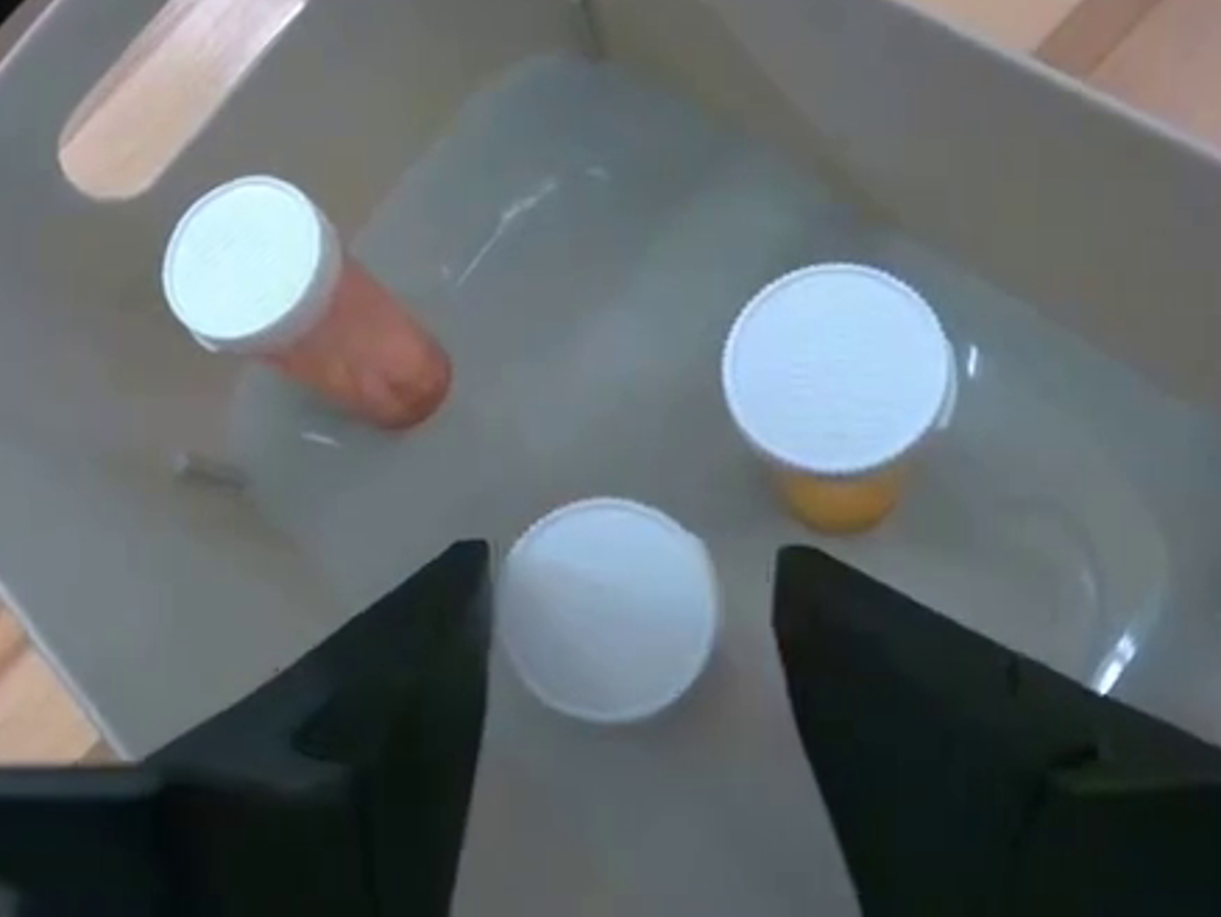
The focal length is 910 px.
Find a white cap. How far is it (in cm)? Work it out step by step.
Position in the image: (252, 263)
Opposite edges: (190, 328), (314, 204)
Size in pixels = sqrt((314 - 190)**2 + (328 - 204)**2) = 175 px
True size ~ 2.7 cm
Depth = focal length * true size / size in pixels = 910 * 2.7 / 175 = 14.0 cm
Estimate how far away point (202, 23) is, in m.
0.240
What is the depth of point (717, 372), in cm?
17.7
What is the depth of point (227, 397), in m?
0.197
